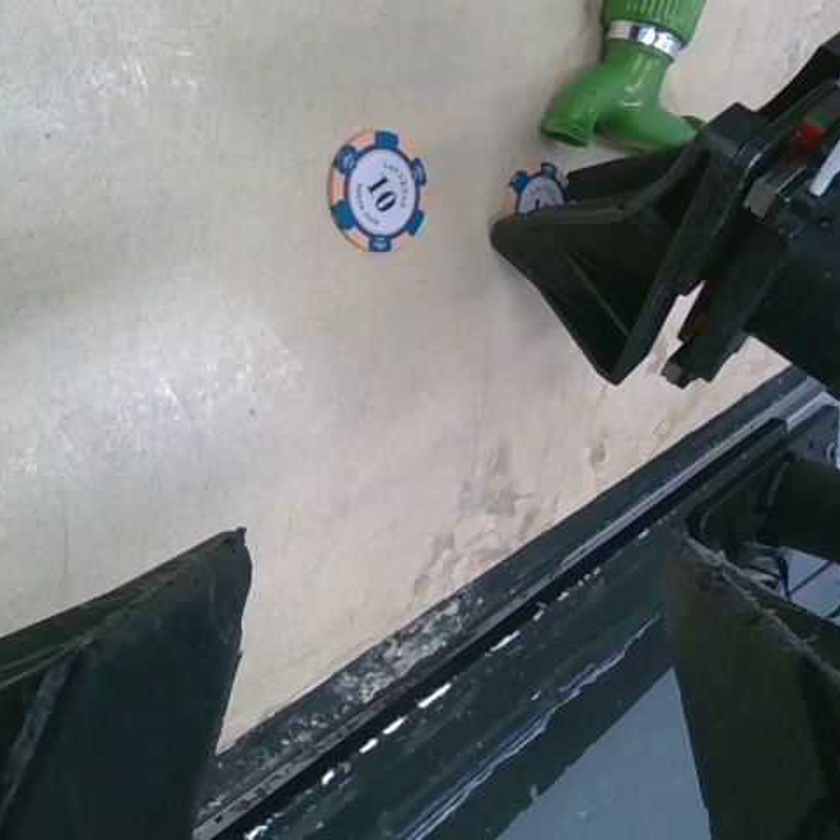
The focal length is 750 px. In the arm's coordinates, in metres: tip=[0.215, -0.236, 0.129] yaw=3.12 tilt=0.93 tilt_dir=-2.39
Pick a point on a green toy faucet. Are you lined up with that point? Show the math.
Green toy faucet: at (611, 97)
Going straight down, the gripper lands at: (196, 432)
Offset right in the image ≈ 0.168 m
Offset up in the image ≈ 0.115 m
Image right, in the arm's axes = (cos(yaw), sin(yaw)) = (cos(3.12), sin(3.12)) = (-1.000, 0.022)
Image up, in the arm's axes = (-sin(yaw), cos(yaw)) = (-0.022, -1.000)
Move = offset right × image right + offset up × image up = 0.168 × (-1.000, 0.022) + 0.115 × (-0.022, -1.000) = (-0.171, -0.111) m
Goal = tip + move = (0.215, -0.236) + (-0.171, -0.111) = (0.044, -0.347) m
Length of the move = √((-0.171)² + (-0.111)²) = 0.204 m
Lined up (within 0.02 m)? 0.204 ≥ 0.02, so no
